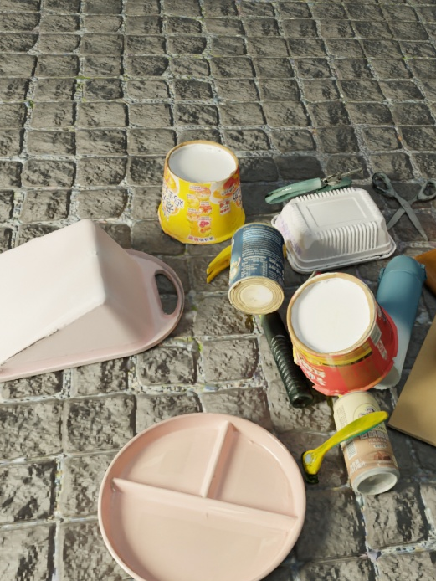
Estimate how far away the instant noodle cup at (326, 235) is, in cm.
119.8
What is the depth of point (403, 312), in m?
1.043
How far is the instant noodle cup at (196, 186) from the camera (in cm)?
118.1
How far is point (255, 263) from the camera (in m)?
1.015
